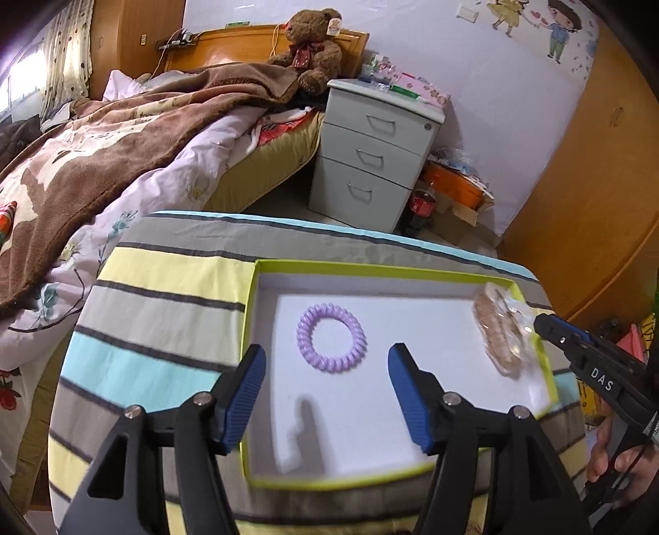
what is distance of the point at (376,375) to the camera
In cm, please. 17.8
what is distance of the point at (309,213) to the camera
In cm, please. 107.9
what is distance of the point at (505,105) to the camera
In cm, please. 74.7
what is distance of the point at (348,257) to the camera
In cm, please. 24.9
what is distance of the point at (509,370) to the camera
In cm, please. 18.7
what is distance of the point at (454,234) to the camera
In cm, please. 112.7
